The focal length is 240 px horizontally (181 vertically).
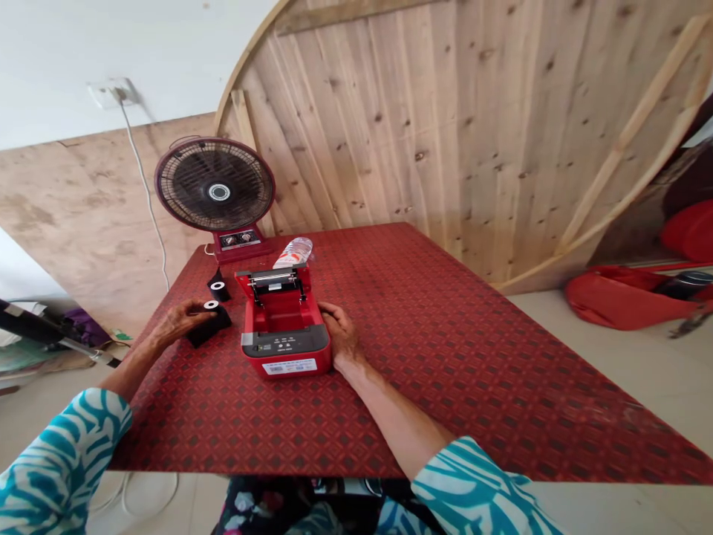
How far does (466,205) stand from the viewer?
1.125 m

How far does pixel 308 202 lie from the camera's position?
2.878ft

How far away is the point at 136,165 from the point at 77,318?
3.778ft

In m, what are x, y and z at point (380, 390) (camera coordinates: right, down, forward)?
(0.025, 0.200, 0.323)

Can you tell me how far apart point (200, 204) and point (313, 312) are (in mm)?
453

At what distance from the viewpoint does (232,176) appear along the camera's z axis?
1.677 ft

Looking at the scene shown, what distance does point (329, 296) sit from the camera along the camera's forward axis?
0.530m

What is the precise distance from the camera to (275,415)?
31.0cm

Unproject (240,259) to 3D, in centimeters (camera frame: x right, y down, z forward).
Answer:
(-33.6, -3.1, 64.8)

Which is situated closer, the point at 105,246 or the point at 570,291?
the point at 105,246

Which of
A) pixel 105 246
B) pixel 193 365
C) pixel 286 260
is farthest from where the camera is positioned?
pixel 105 246

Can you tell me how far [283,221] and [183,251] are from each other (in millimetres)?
472

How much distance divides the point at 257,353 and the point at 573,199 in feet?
4.951

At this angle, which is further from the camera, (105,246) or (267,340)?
(105,246)

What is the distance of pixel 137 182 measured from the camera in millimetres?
640

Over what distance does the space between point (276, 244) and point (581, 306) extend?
1653mm

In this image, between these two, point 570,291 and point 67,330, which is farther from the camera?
point 570,291

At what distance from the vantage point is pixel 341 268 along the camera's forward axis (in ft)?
2.044

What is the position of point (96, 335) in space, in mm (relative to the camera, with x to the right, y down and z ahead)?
(-1397, 511, 941)

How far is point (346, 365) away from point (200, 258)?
60.0 cm

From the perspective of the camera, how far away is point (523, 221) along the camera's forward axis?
130.8cm

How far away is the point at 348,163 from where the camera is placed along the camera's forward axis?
32.92 inches

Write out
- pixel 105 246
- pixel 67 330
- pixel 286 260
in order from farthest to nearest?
1. pixel 67 330
2. pixel 105 246
3. pixel 286 260
